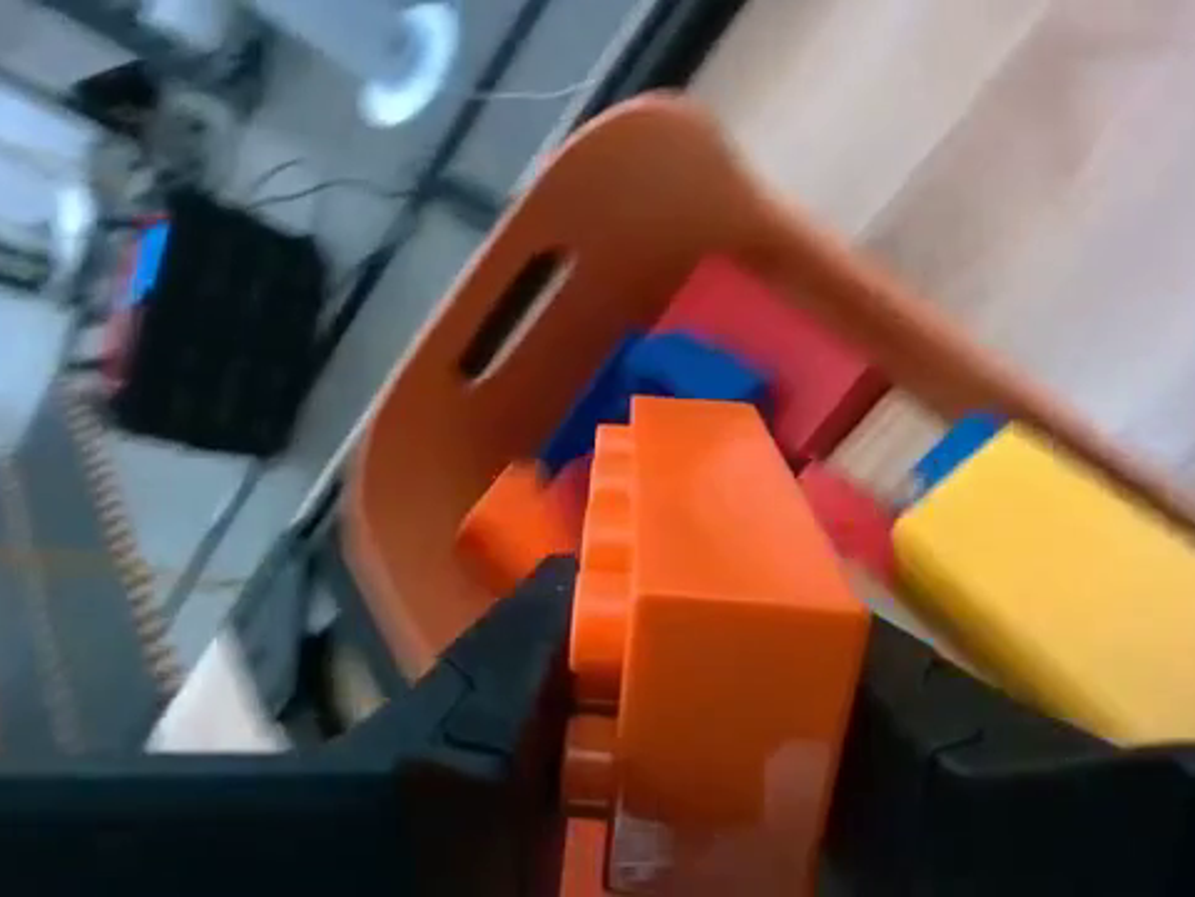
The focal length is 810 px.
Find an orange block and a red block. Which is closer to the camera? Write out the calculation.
Orange block: pixel (720, 619), depth ≈ 6.6 cm
Red block: pixel (728, 310), depth ≈ 21.9 cm
Comparison: 6.6 < 21.9
Closer to the camera: orange block
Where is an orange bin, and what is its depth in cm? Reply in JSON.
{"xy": [643, 200], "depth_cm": 21.4}
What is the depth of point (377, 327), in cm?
176.1
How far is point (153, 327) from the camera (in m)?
1.660
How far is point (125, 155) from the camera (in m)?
2.667
